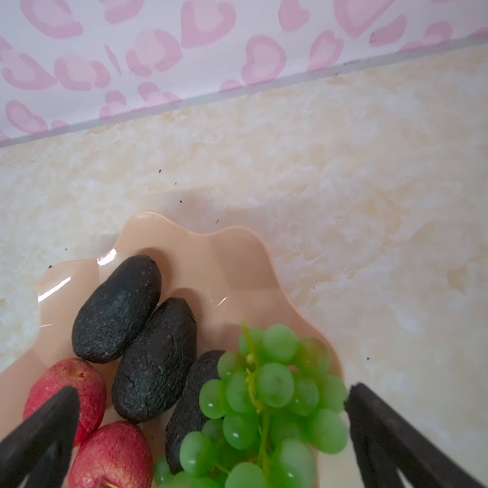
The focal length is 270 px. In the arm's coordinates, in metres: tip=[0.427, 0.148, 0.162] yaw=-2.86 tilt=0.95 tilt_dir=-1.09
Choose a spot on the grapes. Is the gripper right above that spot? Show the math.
Grapes: at (275, 384)
Going straight down, the gripper lands at: (235, 396)
Gap right in the picture ≈ 0.021 m
Gap up in the picture ≈ 0.004 m
Picture right, in the arm's axes = (cos(yaw), sin(yaw)) = (cos(-2.86), sin(-2.86)) = (-0.961, -0.278)
Picture up, in the arm's axes = (-sin(yaw), cos(yaw)) = (0.278, -0.961)
Move = gap right * picture right + gap up * picture up = 0.021 * (-0.961, -0.278) + 0.004 * (0.278, -0.961) = (-0.019, -0.010) m
Goal = tip + move = (0.427, 0.148) + (-0.019, -0.010) = (0.408, 0.138) m
Distance to move = sqrt((-0.019)^2 + (-0.010)^2) = 0.021 m
Lined up (within 0.02 m)? 0.021 >= 0.02, so no
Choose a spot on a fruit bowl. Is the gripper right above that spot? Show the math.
Fruit bowl: at (215, 253)
Going straight down, the gripper lands at: (235, 396)
Gap right in the picture ≈ -0.022 m
Gap up in the picture ≈ 0.098 m
Picture right, in the arm's axes = (cos(yaw), sin(yaw)) = (cos(-2.86), sin(-2.86)) = (-0.961, -0.278)
Picture up, in the arm's axes = (-sin(yaw), cos(yaw)) = (0.278, -0.961)
Move = gap right * picture right + gap up * picture up = -0.022 * (-0.961, -0.278) + 0.098 * (0.278, -0.961) = (0.048, -0.088) m
Goal = tip + move = (0.427, 0.148) + (0.048, -0.088) = (0.475, 0.060) m
Distance to move = sqrt(0.048^2 + (-0.088)^2) = 0.100 m
Lined up (within 0.02 m)? 0.100 >= 0.02, so no
